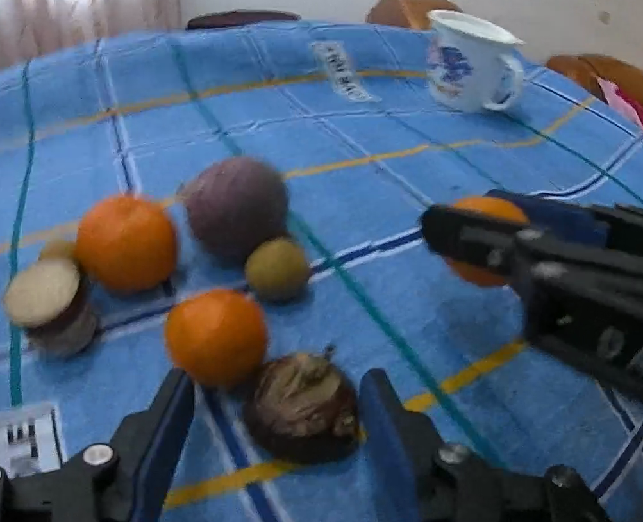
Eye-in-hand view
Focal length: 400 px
Estimate how far the cut brown fruit at (52,305) lies from the brown dried mangosteen at (302,408) in the physical scene. Measure in centimetres.
=> Approx. 9.9 cm.
Estimate how far the purple round fruit at (236,207) lies from the small green-brown fruit at (278,267) in the physical scene. Measure in centimetres.
=> Approx. 3.1 cm.
Estimate how far point (397,177) lies from point (531,273) in the physical scene. Measure in centimetres.
=> Approx. 18.2 cm.
Estimate how far point (556,7) lies from point (346,53) in the physical scene. Measure in centimetres.
=> Approx. 271.6 cm.
Estimate how far point (192,168) lies from point (410,393) in the physical scene. Measure in centimetres.
=> Approx. 19.2 cm.
